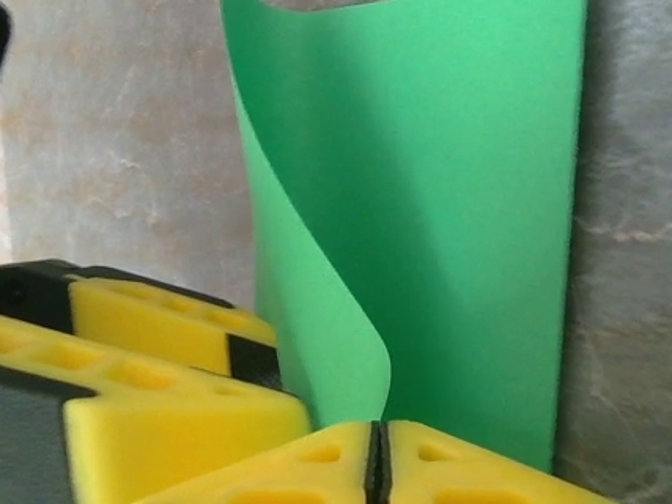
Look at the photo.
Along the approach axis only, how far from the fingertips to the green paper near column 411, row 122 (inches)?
1.1 in
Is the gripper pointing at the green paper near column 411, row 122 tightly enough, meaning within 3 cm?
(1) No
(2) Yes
1
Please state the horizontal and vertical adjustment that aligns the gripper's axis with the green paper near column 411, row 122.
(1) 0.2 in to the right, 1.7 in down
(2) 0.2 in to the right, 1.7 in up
2
